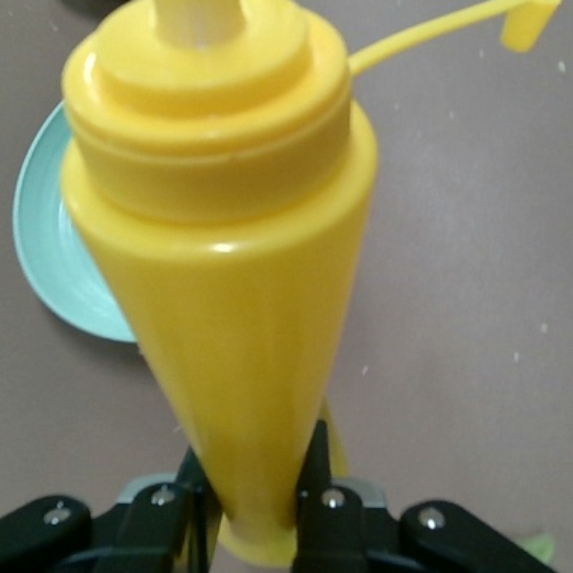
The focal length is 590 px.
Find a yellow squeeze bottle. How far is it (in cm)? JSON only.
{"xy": [218, 165], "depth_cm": 6.1}
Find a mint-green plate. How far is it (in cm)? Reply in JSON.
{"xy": [56, 263], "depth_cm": 33.7}
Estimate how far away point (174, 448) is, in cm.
29.8
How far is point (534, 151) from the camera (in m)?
0.32
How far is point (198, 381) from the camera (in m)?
0.09
